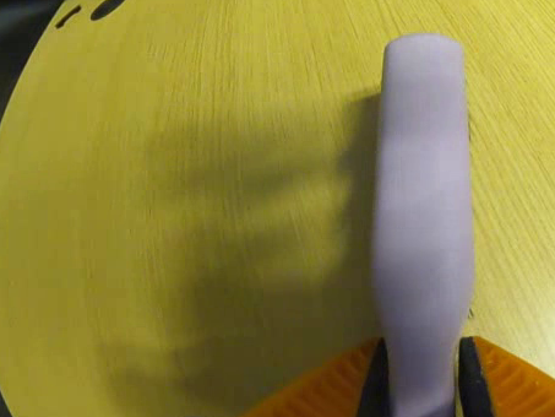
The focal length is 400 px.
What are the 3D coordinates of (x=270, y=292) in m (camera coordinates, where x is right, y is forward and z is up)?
(-0.006, 0.204, -0.050)

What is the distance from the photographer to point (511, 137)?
179 millimetres

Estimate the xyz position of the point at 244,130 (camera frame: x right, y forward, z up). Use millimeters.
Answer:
(-23, 249, 55)

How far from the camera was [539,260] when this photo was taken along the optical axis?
15.4 centimetres

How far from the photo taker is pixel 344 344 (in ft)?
0.586

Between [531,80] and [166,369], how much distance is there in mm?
297

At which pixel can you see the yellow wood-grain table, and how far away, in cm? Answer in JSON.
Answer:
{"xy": [188, 209], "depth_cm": 24.4}

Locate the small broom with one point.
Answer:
[423, 209]

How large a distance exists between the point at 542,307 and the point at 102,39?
0.492 metres

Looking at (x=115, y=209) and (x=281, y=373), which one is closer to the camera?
(x=281, y=373)

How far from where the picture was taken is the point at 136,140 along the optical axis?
0.950ft

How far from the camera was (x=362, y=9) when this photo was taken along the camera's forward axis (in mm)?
254

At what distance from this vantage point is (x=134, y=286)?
0.243m

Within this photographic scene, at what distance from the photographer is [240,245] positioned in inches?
8.70

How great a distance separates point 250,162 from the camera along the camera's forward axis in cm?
23.8

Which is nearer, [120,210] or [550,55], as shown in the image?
[550,55]

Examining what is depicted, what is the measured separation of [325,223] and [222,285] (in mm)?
71

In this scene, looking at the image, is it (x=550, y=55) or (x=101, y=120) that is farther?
(x=101, y=120)

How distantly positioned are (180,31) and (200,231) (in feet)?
0.727
